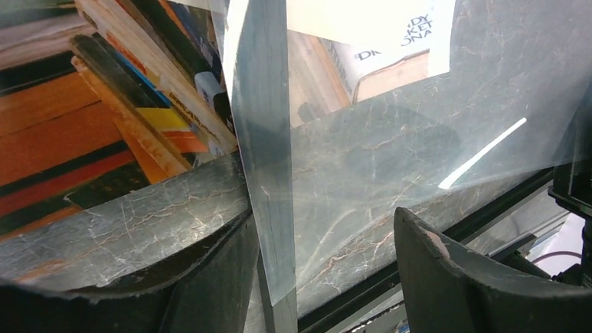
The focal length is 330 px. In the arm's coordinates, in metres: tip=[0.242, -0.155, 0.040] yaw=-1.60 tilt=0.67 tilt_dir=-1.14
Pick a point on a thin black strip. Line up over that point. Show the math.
Thin black strip: pixel (116, 148)
Spot straight below the gripper: (290, 180)
Error right in the image: about -0.066 m
Error up in the image: about 0.042 m
Image right, in the arm's axes = (cos(yaw), sin(yaw)) = (cos(-1.60), sin(-1.60)) = (-0.029, -1.000)
Image up, in the arm's axes = (-sin(yaw), cos(yaw)) = (1.000, -0.029)
Move = error right * image right + error up * image up = -0.066 * (-0.029, -1.000) + 0.042 * (1.000, -0.029) = (0.044, 0.065) m
Goal = tip + move = (0.242, -0.155) + (0.044, 0.065) = (0.286, -0.090) m
Distance to move = sqrt(0.044^2 + 0.065^2) = 0.078 m
Already lined up (within 0.02 m)? 0.078 >= 0.02, so no
